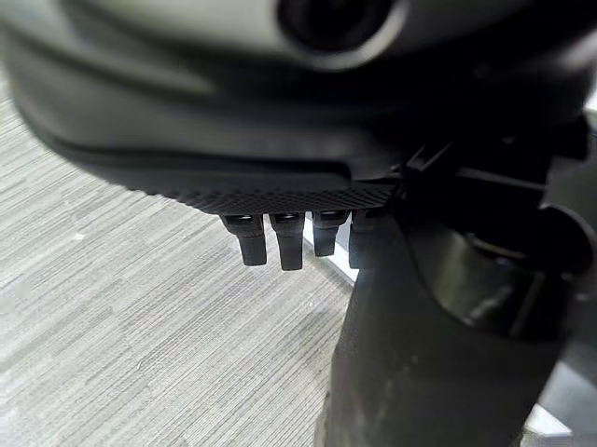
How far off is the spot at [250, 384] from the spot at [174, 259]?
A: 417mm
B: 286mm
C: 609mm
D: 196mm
B: 286mm
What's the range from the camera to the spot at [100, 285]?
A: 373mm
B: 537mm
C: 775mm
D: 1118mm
B: 537mm
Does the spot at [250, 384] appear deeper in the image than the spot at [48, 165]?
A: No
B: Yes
A: No
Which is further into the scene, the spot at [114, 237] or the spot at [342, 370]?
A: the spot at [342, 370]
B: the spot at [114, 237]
B: the spot at [114, 237]
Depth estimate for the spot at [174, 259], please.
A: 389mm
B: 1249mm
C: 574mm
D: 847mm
C: 574mm
